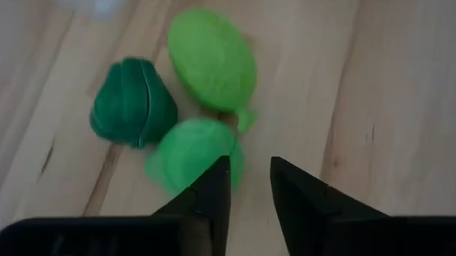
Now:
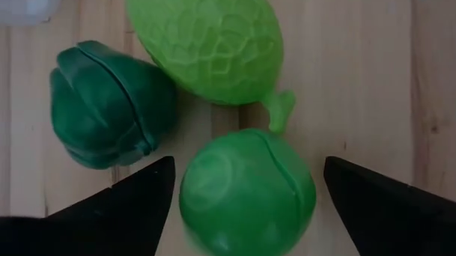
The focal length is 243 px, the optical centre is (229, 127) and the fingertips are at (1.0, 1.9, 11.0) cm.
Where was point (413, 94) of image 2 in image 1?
[328, 139]
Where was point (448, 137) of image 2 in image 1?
[343, 172]
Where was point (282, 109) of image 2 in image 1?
[247, 117]
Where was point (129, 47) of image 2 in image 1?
[155, 54]
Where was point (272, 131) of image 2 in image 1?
[238, 129]
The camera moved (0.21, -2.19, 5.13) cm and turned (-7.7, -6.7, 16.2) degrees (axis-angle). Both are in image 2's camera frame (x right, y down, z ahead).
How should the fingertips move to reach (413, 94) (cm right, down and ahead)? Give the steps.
Same point in image 1: (328, 139)
Lens distortion: small
With the camera's turn undone = (328, 139) rotated by (7.7, 6.7, -16.2) degrees = (358, 72)
Parallax in x = 358 - 413 = -55 px
Pixels from centre = 358 - 229 = 129 px
Depth = (focal length · move right - pixels from centre · move ahead) / parallax = (243 · 0.21 - 129 · 5.13) / (-55) = (51.03 - 661.77) / (-55) = -610.74 / (-55) = 11.1 cm
Right of the camera = (x - centre x) · depth / focal length = (413 - 229) · 11.1 / 243 = 8.4 cm
Down from the camera = (y - centre y) · depth / focal length = (94 - 127) · 11.1 / 243 = -1.5 cm
Offset = (right, down, depth) - fingertips = (8.4, -1.5, 11.1) - (1.0, 1.9, 11.0) = (7.4, -3.4, 0.1) cm
Between the fingers? no
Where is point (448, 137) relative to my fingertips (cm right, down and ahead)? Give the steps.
Same point in image 1: (343, 172)
Lens distortion: small
With the camera's turn undone = (343, 172) rotated by (7.7, 6.7, -16.2) degrees = (383, 102)
Parallax in x = 383 - 448 = -65 px
Pixels from centre = 383 - 229 = 154 px
Depth = (focal length · move right - pixels from centre · move ahead) / parallax = (243 · 0.21 - 154 · 5.13) / (-65) = (51.03 - 790.02) / (-65) = -738.99 / (-65) = 11.4 cm
Right of the camera = (x - centre x) · depth / focal length = (448 - 229) · 11.4 / 243 = 10.3 cm
Down from the camera = (y - centre y) · depth / focal length = (137 - 127) · 11.4 / 243 = 0.5 cm
Offset = (right, down, depth) - fingertips = (10.3, 0.5, 11.4) - (1.0, 1.9, 11.0) = (9.3, -1.4, 0.4) cm
Between the fingers? no
